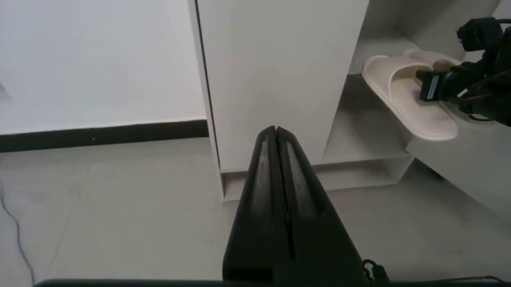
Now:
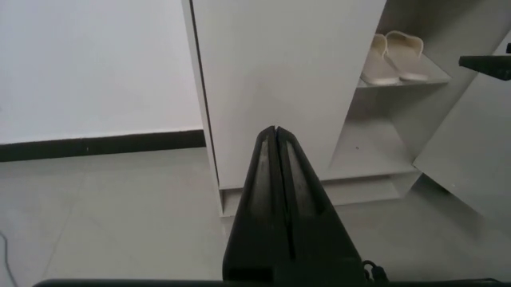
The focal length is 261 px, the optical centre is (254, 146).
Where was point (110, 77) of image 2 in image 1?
[116, 69]
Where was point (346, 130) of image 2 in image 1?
[338, 119]
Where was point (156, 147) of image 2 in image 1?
[160, 137]
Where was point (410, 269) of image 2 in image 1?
[403, 248]
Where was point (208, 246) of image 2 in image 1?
[211, 229]
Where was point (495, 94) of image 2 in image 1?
hidden
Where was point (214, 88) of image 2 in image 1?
[216, 72]
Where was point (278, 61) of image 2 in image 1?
[275, 47]
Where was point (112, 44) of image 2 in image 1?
[119, 37]
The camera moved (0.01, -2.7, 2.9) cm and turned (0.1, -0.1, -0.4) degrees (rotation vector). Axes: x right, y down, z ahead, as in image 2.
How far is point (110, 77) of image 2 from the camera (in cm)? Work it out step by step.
In image 1: (116, 69)
Lens distortion: small
With the camera's turn undone = (116, 69) rotated by (-0.1, 0.1, 0.4) degrees = (117, 69)
Shift in y = 69 - 77 = -8 px, too small to triangulate
Depth by eye ≈ 55.2 cm
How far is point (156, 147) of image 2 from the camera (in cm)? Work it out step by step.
In image 1: (160, 137)
Lens distortion: small
With the camera's turn undone = (160, 137) rotated by (-0.1, 0.1, 0.4) degrees = (161, 137)
Shift in y = 137 - 147 = -10 px
Pixels from centre = 137 - 146 = -9 px
Depth = (focal length · move down - pixels from centre · move ahead) / shift = (261 · (-2.7) - (-9) · 2.9) / (-10) = (-704.7 - (-26.1)) / (-10) = -678.6 / (-10) = 67.9 cm
